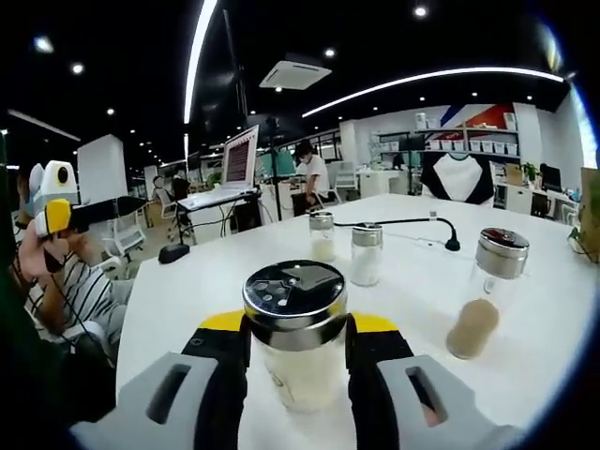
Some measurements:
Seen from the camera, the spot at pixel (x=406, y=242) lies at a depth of three hundred ninety-seven millimetres.
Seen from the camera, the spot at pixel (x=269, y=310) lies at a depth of eighty-one millimetres.
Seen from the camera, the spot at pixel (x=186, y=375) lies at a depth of forty-four millimetres.
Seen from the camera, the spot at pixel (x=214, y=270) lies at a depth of three hundred seventy-three millimetres.
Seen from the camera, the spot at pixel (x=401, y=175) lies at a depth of three thousand four hundred seventy-five millimetres.
